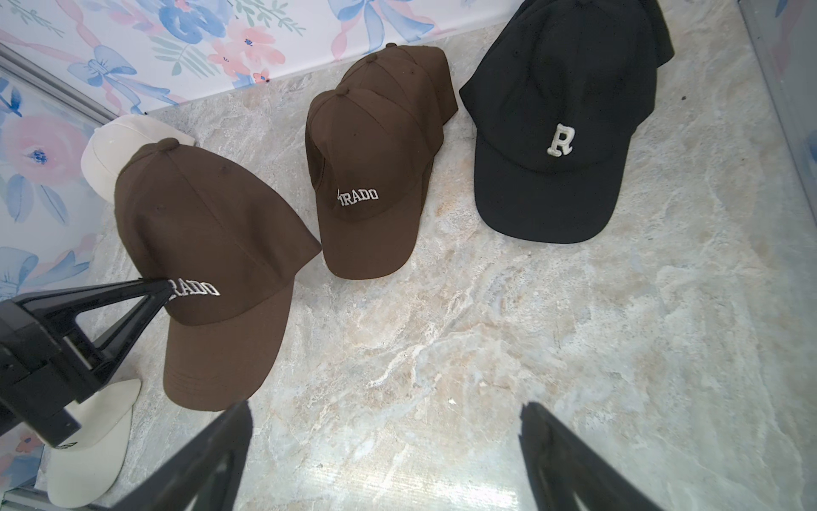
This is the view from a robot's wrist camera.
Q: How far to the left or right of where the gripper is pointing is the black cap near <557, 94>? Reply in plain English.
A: Close to 18cm right.
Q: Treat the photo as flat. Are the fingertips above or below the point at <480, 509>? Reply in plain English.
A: In the photo, the fingertips are above the point at <480, 509>.
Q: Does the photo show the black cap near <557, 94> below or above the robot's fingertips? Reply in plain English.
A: In the photo, the black cap near <557, 94> is above the robot's fingertips.
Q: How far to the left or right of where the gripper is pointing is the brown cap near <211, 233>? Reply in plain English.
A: Close to 14cm left.
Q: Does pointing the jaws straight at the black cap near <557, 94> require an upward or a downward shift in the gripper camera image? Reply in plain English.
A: Camera frame says up.
